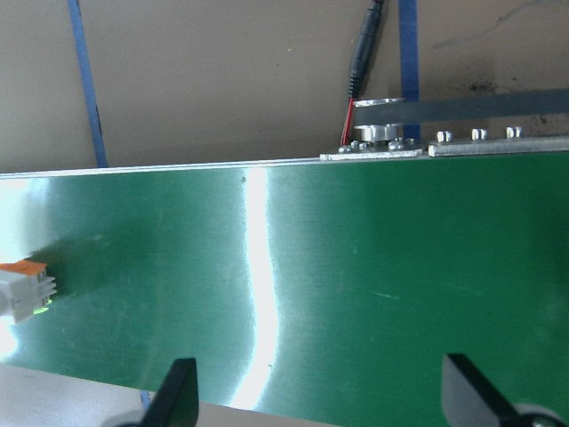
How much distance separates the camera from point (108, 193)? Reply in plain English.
Along the camera's viewing axis, point (108, 193) is 25.4 cm out.
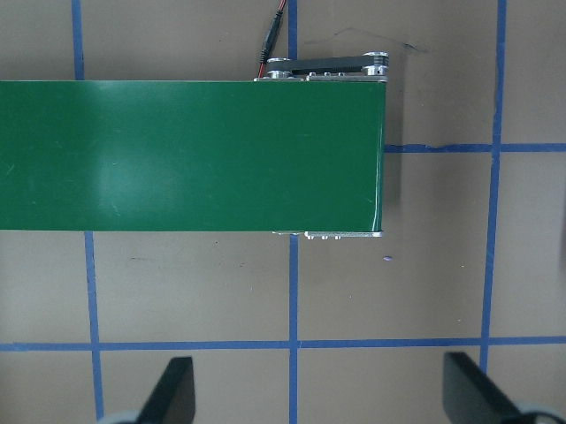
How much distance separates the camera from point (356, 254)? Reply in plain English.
Along the camera's viewing axis, point (356, 254) is 49.4 cm out.
